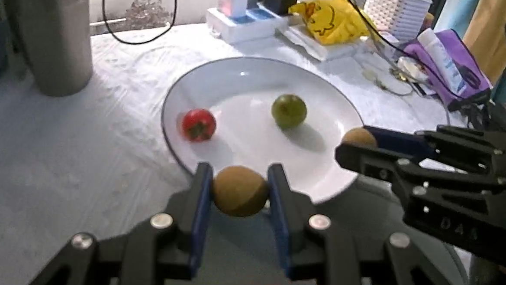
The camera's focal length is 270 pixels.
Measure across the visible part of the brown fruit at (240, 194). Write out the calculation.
Physical size ~ 2.2 cm
Edges: (240, 165), (240, 217)
Size in pixels = 217 - 165 = 52 px
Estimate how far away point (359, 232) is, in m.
0.17
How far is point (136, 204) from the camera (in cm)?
17.1
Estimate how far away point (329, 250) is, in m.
0.06
